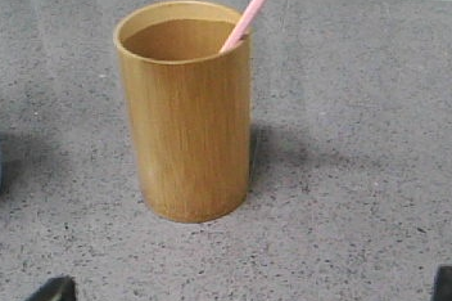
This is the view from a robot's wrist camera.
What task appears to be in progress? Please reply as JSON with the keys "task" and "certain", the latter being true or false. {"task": "possibly placing a pink stick-shaped object into a container or taking it out", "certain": false}
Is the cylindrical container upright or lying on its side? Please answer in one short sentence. The container is upright.
Need to know how long the bamboo holder @ (x=186, y=109) is before moving on. (Unit: centimeters) Use a full sentence. The real-world length of the bamboo holder @ (x=186, y=109) comes to approximately 14.5 centimetres.
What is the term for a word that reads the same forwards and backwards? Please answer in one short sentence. Such a word is called a palindrome.
The bamboo holder @ (x=186, y=109) width, in centimeters? Tell me briefly. The true width of the bamboo holder @ (x=186, y=109) is 7.6 centimetres.
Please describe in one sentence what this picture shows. The picture shows a cylindrical, bamboo-like container with a pink stick-shaped object in it, standing on a speckled grey surface.
